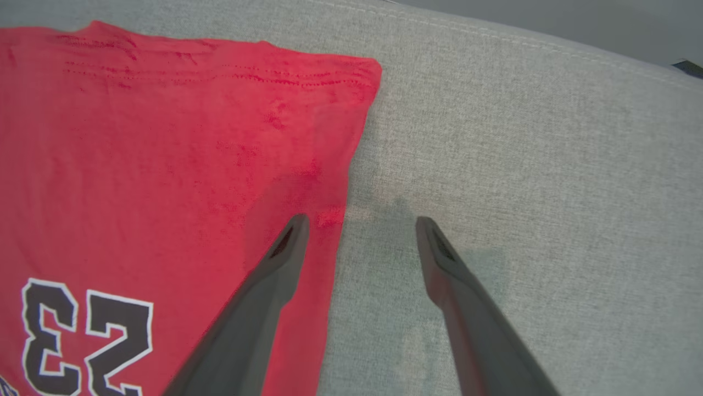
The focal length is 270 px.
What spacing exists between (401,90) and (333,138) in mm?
51

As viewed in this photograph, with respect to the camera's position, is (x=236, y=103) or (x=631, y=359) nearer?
(x=236, y=103)

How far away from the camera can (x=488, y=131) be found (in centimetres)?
16.5

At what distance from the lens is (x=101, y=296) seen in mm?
157

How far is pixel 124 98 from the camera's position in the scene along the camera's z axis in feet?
0.504

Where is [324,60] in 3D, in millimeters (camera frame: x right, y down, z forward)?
(-15, -80, 157)

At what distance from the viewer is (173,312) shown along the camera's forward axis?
15.8 cm

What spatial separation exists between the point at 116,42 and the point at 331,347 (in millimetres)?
226

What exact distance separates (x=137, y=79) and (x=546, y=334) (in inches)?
11.77

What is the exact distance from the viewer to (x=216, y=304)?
15.7cm

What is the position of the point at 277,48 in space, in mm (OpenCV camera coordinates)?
(-43, -88, 157)

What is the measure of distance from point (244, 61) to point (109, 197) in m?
0.114

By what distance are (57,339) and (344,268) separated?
7.31 inches

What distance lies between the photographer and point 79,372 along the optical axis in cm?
16.0

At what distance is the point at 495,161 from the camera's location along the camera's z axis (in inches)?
6.49

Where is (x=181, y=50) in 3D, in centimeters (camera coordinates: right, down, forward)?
(-10.0, -8.6, 15.6)

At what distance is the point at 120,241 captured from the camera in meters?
0.156

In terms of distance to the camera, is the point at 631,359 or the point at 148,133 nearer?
the point at 148,133

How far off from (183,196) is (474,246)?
17.6 centimetres

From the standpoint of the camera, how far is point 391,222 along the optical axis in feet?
0.531

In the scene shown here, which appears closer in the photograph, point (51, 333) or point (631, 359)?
point (51, 333)
